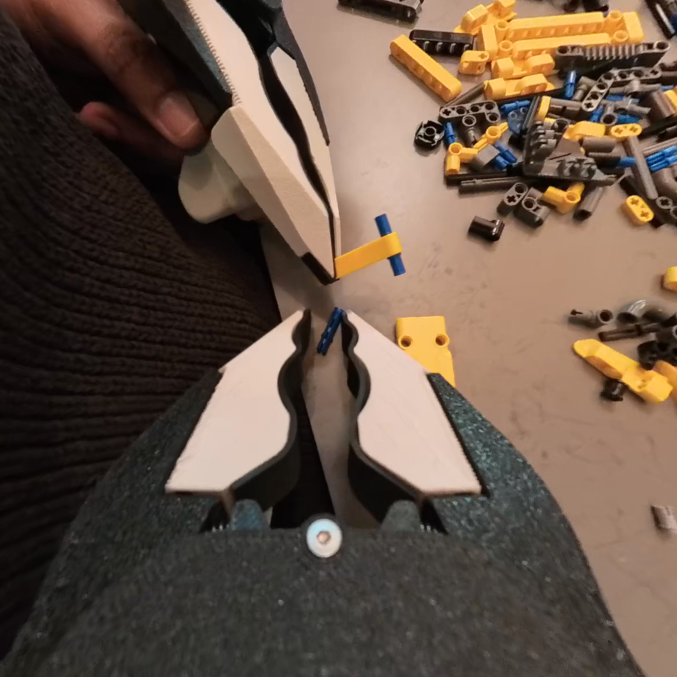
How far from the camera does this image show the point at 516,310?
155mm

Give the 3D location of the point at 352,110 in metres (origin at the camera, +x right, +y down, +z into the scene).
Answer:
(0.008, -0.139, 0.189)

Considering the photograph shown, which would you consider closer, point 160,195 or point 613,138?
point 160,195

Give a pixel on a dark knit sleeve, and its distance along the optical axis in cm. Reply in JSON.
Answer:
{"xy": [85, 333], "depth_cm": 8.2}

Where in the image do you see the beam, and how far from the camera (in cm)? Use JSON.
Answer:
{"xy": [365, 256], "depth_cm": 12.3}

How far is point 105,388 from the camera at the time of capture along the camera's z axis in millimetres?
82

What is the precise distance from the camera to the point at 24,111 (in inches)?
3.19

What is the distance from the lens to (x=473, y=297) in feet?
0.516

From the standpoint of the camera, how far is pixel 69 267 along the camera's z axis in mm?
82

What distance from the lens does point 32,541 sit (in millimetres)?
62

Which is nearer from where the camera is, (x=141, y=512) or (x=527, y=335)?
(x=141, y=512)

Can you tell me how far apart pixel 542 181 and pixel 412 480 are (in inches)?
7.08

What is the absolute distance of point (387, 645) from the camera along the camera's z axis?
0.132 ft

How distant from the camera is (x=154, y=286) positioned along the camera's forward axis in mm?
104

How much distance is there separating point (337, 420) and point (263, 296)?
7.2 centimetres

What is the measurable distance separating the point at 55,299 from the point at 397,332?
12.4cm

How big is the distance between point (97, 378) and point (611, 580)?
0.200m

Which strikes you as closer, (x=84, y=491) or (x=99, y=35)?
(x=84, y=491)

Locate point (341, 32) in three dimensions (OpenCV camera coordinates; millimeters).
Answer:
(2, -201, 205)
